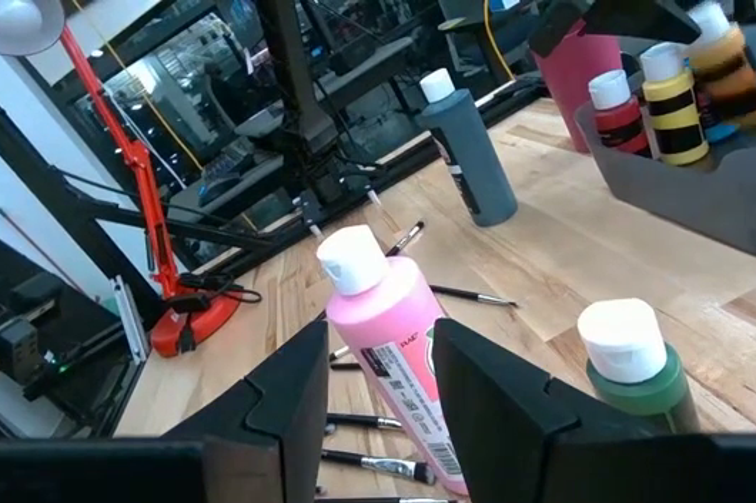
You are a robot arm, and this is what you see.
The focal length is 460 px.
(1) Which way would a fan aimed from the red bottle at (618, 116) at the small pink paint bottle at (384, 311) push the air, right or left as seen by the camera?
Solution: left
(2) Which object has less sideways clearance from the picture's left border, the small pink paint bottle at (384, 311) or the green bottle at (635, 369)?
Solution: the small pink paint bottle
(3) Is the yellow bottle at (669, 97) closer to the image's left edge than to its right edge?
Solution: no
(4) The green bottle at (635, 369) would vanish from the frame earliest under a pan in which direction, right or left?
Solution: left
